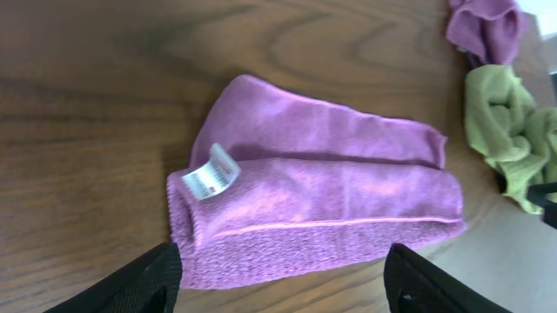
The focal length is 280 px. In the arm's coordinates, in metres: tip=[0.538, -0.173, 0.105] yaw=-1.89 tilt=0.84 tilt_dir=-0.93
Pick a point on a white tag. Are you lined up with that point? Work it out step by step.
White tag: at (211, 178)
Going straight down, the gripper lands at: (199, 237)
Error right in the image ~ 0.004 m
Error up in the image ~ 0.035 m
Image right, in the arm's axes = (cos(yaw), sin(yaw)) = (cos(-1.89), sin(-1.89)) = (-0.314, -0.949)
Image up, in the arm's axes = (-sin(yaw), cos(yaw)) = (0.949, -0.314)
Move = error right * image right + error up * image up = 0.004 * (-0.314, -0.949) + 0.035 * (0.949, -0.314) = (0.032, -0.015) m
Goal = tip + move = (0.538, -0.173) + (0.032, -0.015) = (0.570, -0.188) m
Distance to move = sqrt(0.032**2 + (-0.015)**2) = 0.035 m
Lined up (within 0.02 m)? 0.035 >= 0.02, so no
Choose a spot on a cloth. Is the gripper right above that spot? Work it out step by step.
Cloth: at (343, 190)
Going straight down, the gripper lands at: (199, 237)
Error right in the image ~ 0.127 m
Error up in the image ~ 0.034 m
Image right, in the arm's axes = (cos(yaw), sin(yaw)) = (cos(-1.89), sin(-1.89)) = (-0.314, -0.949)
Image up, in the arm's axes = (-sin(yaw), cos(yaw)) = (0.949, -0.314)
Move = error right * image right + error up * image up = 0.127 * (-0.314, -0.949) + 0.034 * (0.949, -0.314) = (-0.008, -0.131) m
Goal = tip + move = (0.538, -0.173) + (-0.008, -0.131) = (0.530, -0.304) m
Distance to move = sqrt((-0.008)**2 + (-0.131)**2) = 0.131 m
Lined up (within 0.02 m)? 0.131 >= 0.02, so no
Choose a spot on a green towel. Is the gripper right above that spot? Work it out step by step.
Green towel: at (519, 151)
Going straight down, the gripper lands at: (199, 237)
Error right in the image ~ 0.417 m
Error up in the image ~ 0.098 m
Image right, in the arm's axes = (cos(yaw), sin(yaw)) = (cos(-1.89), sin(-1.89)) = (-0.314, -0.949)
Image up, in the arm's axes = (-sin(yaw), cos(yaw)) = (0.949, -0.314)
Move = error right * image right + error up * image up = 0.417 * (-0.314, -0.949) + 0.098 * (0.949, -0.314) = (-0.038, -0.427) m
Goal = tip + move = (0.538, -0.173) + (-0.038, -0.427) = (0.500, -0.600) m
Distance to move = sqrt((-0.038)**2 + (-0.427)**2) = 0.429 m
Lined up (within 0.02 m)? 0.429 >= 0.02, so no
